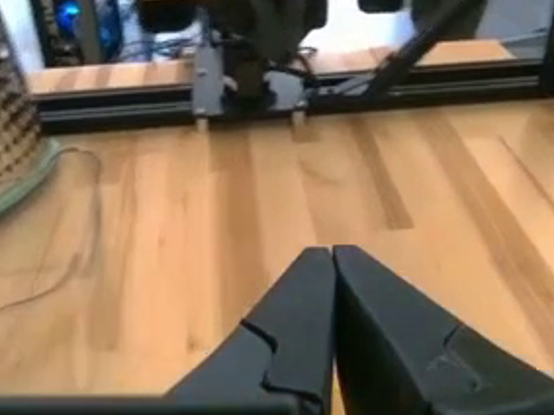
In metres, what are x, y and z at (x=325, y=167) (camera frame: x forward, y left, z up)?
(0.624, -0.048, 0.040)

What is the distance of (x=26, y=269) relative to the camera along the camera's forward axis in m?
0.517

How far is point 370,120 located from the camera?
698 millimetres

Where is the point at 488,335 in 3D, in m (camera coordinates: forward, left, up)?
(0.445, -0.146, -0.088)

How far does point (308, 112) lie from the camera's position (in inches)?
27.79

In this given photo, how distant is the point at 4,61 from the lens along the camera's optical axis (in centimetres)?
54.5

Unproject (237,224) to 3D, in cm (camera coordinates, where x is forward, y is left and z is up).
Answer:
(55.6, 3.4, -1.4)

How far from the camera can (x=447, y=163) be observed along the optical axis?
0.622m

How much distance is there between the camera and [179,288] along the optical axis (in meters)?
0.494

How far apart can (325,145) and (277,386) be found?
60.4cm

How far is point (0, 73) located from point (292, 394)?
553 mm

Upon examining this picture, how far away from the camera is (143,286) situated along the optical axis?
497 mm

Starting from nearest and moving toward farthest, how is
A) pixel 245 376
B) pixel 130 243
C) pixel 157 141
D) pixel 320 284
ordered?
1. pixel 245 376
2. pixel 320 284
3. pixel 130 243
4. pixel 157 141

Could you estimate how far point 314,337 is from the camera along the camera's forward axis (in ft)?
0.236

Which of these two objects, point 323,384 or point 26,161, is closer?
point 323,384

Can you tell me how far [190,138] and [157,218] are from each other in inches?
5.55

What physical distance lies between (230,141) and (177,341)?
0.273 metres

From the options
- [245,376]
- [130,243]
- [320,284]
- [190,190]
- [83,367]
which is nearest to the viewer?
[245,376]

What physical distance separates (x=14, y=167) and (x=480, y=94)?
50.2cm

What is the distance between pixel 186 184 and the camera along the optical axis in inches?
24.00

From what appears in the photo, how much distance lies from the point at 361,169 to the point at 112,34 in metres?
1.868

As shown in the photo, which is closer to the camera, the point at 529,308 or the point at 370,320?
the point at 370,320

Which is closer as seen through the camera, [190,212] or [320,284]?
[320,284]
